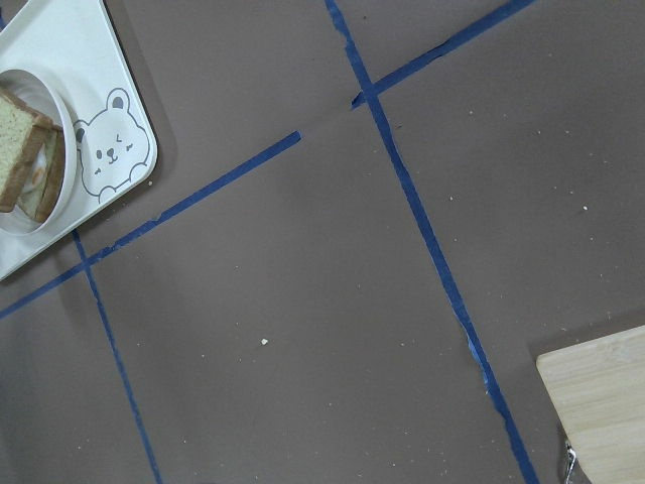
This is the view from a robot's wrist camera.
Prompt: depth of the point at x=338, y=212
Response: 406 millimetres

Prompt: The point at x=164, y=361 is how far from the camera?
Response: 513 millimetres

Prompt: Checking: how far is the point at x=469, y=74 from my camera right now?
Response: 350 millimetres

